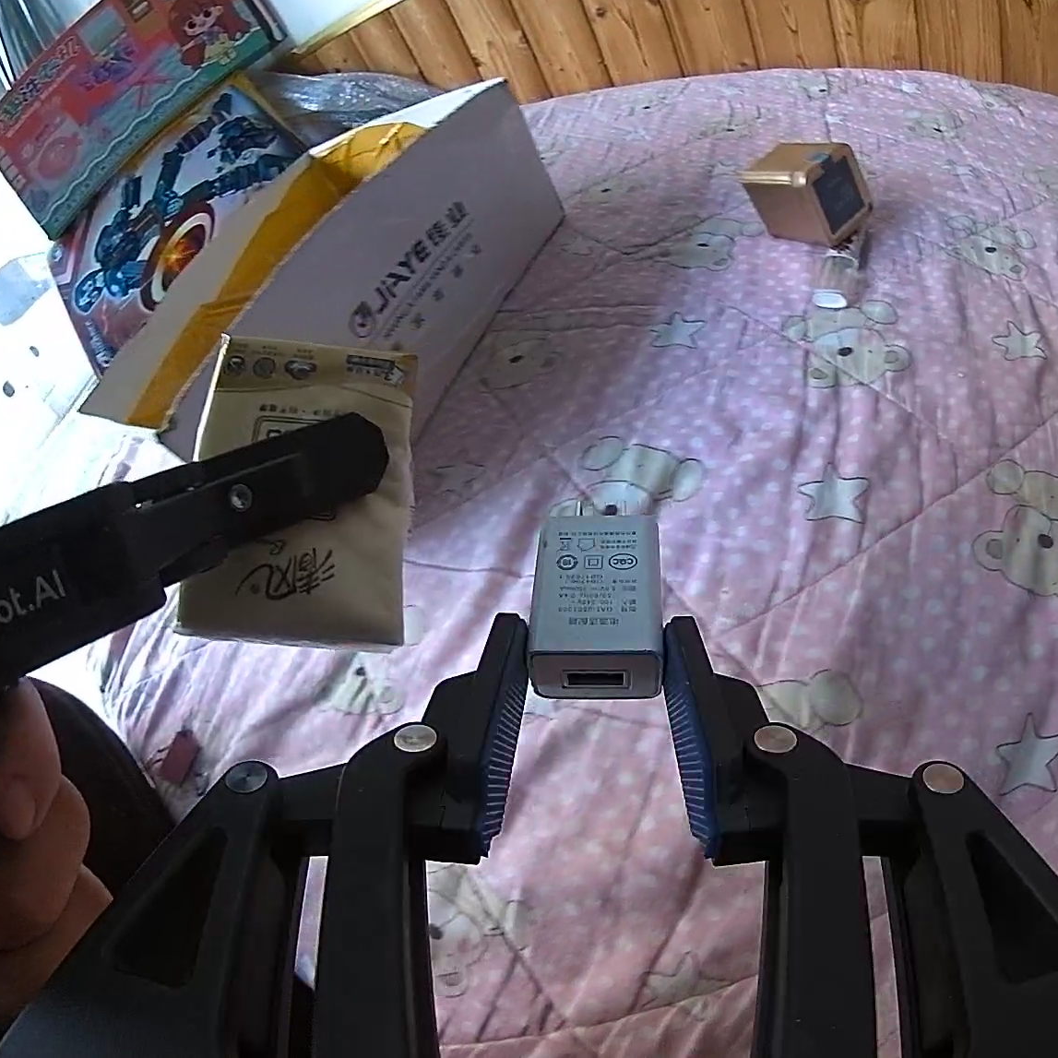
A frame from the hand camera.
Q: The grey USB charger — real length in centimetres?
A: 4.3
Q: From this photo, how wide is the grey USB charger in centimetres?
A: 2.8
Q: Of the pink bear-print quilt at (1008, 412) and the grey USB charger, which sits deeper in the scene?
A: pink bear-print quilt
